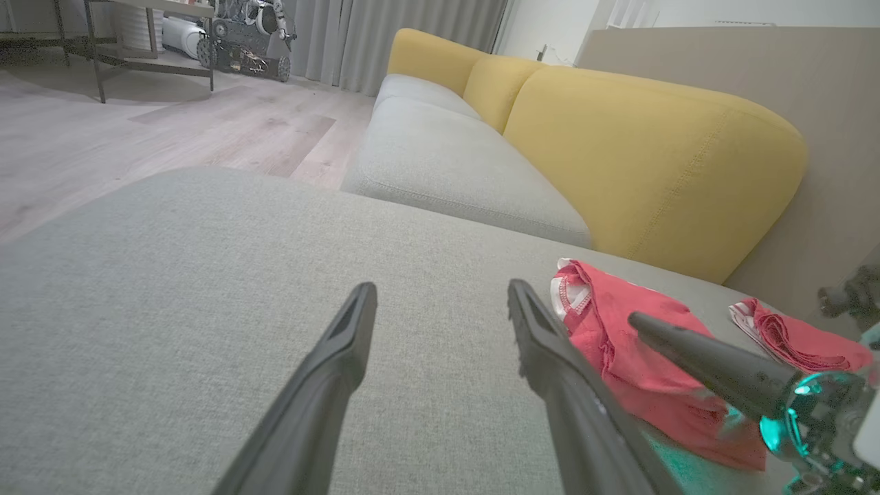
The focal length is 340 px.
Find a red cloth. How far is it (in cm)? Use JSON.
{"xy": [658, 392], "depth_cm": 22.8}
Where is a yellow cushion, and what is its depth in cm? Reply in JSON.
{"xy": [499, 74], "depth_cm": 183.2}
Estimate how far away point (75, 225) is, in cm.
27.9
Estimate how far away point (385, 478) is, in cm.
18.1
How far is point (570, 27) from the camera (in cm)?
181.1
